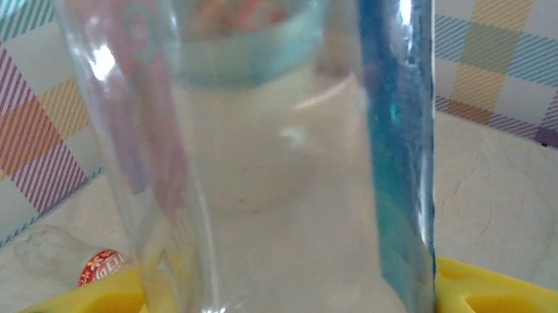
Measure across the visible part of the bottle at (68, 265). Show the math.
Actual size: about 6.0 cm
Endpoints: (61, 282), (79, 239)
Apparent size = sqrt((79 - 61)^2 + (282 - 239)^2) = 47 px
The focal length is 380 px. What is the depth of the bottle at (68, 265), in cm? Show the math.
Depth = focal length * actual size / apparent size = 380 * 6.0 / 47 = 48.5 cm
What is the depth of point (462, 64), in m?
0.749
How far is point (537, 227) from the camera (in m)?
0.549
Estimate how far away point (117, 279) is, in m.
0.075
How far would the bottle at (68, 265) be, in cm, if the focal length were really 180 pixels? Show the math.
Depth = focal length * actual size / apparent size = 180 * 6.0 / 47 = 23.0 cm
